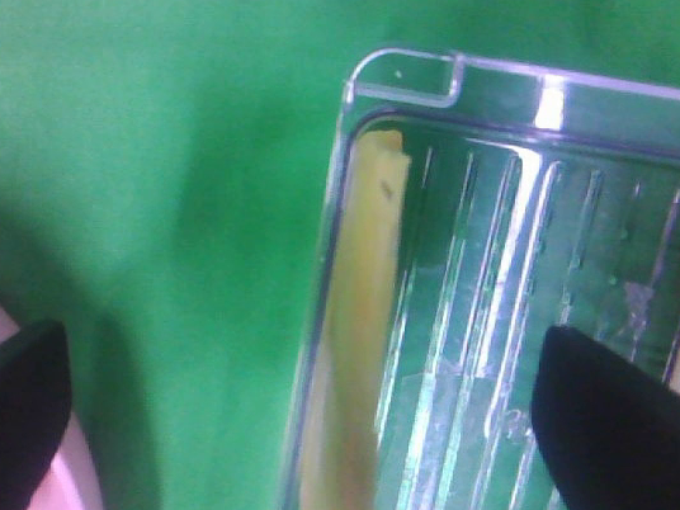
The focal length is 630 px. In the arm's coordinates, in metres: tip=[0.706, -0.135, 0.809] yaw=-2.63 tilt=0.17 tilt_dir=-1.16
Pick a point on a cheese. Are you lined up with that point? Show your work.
Cheese: at (359, 331)
Where the gripper would land: (307, 371)
Gap right in the image ≈ 0.007 m
Gap up in the image ≈ 0.014 m
Image right, in the arm's axes = (cos(yaw), sin(yaw)) = (cos(-2.63), sin(-2.63)) = (-0.872, -0.490)
Image up, in the arm's axes = (-sin(yaw), cos(yaw)) = (0.490, -0.872)
Move = gap right × image right + gap up × image up = 0.007 × (-0.872, -0.490) + 0.014 × (0.490, -0.872) = (0.001, -0.016) m
Target = tip + move = (0.706, -0.135) + (0.001, -0.016) = (0.707, -0.151) m
Distance to move = √(0.001² + (-0.016)²) = 0.016 m
Lined up (within 0.02 m)? 0.016 < 0.02, so yes
